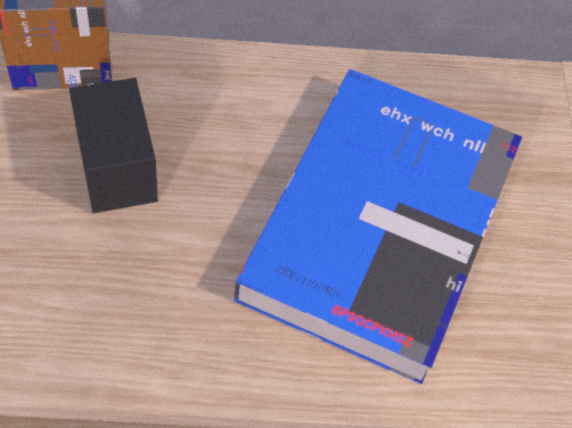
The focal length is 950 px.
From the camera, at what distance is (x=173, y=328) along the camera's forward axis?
600mm

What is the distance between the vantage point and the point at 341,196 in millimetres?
628

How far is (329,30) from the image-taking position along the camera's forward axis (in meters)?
1.394

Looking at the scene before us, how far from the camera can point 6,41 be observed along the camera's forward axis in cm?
63.8

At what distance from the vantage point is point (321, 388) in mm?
588
